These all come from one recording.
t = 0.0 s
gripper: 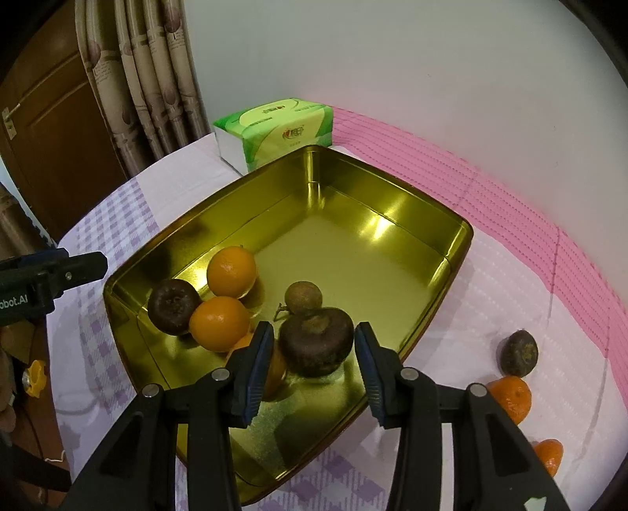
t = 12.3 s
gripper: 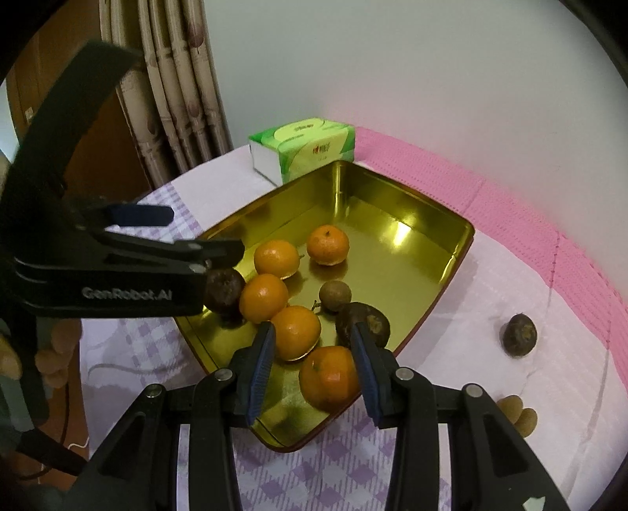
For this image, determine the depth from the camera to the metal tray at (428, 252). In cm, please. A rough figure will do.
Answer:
About 23 centimetres
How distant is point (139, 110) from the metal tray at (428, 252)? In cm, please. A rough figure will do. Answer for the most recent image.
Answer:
About 114 centimetres
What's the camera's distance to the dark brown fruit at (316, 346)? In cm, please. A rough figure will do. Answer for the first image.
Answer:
About 10 centimetres
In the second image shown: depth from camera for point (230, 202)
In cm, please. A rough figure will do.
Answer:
About 30 centimetres
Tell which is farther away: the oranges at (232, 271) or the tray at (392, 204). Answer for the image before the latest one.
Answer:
The tray
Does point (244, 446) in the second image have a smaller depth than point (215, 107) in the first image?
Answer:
Yes
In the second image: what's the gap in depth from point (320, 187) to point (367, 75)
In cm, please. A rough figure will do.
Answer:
About 9 centimetres
